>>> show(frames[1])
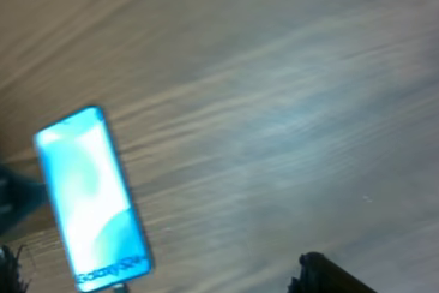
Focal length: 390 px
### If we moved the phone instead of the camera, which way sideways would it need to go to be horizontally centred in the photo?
Right.

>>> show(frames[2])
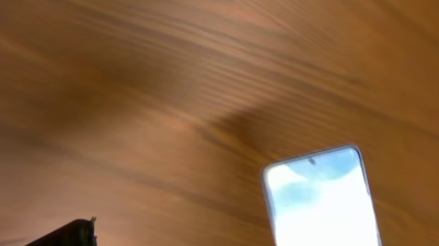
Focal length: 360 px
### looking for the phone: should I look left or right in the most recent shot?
Right.

